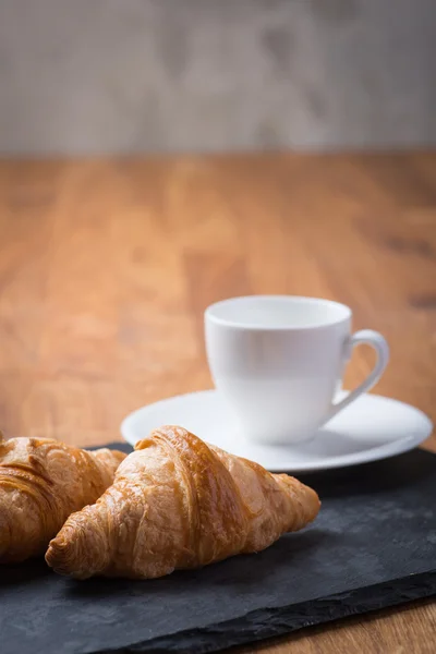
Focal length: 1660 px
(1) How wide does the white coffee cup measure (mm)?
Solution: 72 millimetres
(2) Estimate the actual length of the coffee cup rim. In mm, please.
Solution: 73 millimetres
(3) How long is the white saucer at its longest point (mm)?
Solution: 153 millimetres
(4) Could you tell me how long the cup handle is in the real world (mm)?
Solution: 52 millimetres
